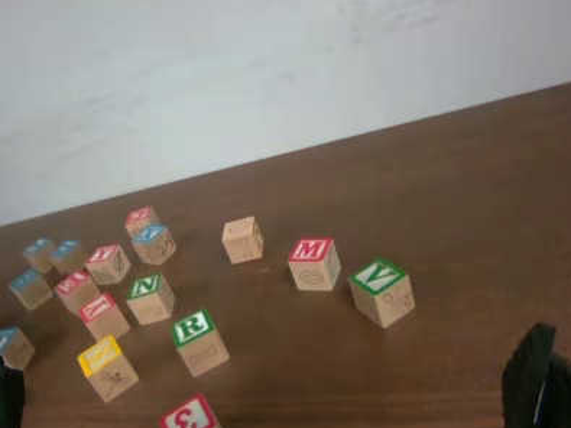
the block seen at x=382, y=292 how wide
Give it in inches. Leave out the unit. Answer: 1.6
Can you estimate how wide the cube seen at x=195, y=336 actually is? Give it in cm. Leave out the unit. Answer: 3.1
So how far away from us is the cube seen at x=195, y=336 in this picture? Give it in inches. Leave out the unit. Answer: 13.2
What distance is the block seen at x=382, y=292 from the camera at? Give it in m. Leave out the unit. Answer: 0.308
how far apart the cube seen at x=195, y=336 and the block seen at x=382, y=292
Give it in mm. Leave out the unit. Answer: 133
